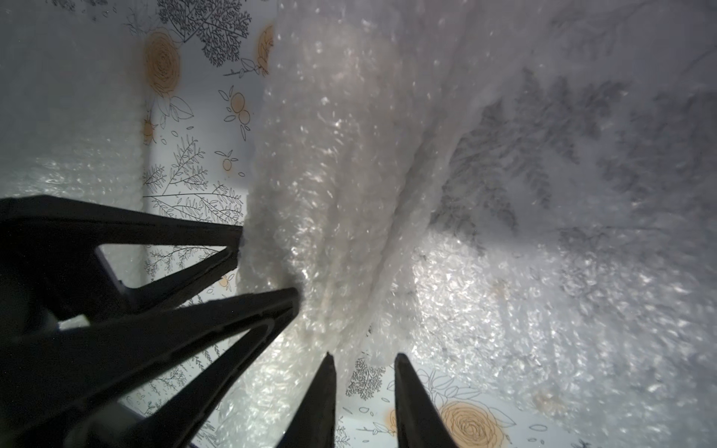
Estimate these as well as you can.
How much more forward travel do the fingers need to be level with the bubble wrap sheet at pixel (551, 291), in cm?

The bubble wrap sheet at pixel (551, 291): 3.8 cm.

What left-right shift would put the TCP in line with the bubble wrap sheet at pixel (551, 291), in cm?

Close to 9.5 cm right.

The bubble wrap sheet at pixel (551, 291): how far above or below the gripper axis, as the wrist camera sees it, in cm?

Nudge it 0.3 cm up.

